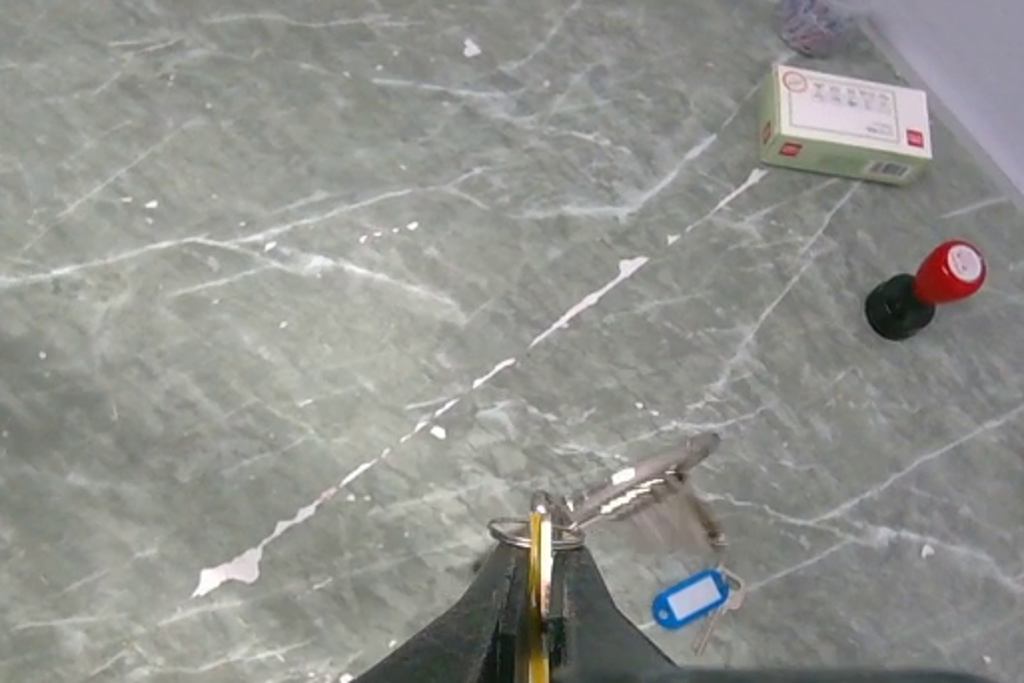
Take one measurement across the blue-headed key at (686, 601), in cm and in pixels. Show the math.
True size ≈ 5.3 cm
Opposite edges: (653, 619), (731, 578)
Size in pixels = √((731 - 653)² + (619 - 578)²) = 88 px
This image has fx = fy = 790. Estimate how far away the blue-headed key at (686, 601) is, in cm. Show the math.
Depth = focal length × true size / size in pixels = 790 × 5.3 / 88 = 47.6 cm
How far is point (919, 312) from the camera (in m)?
0.508
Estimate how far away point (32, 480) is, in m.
0.393
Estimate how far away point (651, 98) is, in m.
0.530
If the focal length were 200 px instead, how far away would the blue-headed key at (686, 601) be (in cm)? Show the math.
Depth = focal length × true size / size in pixels = 200 × 5.3 / 88 = 12.0 cm
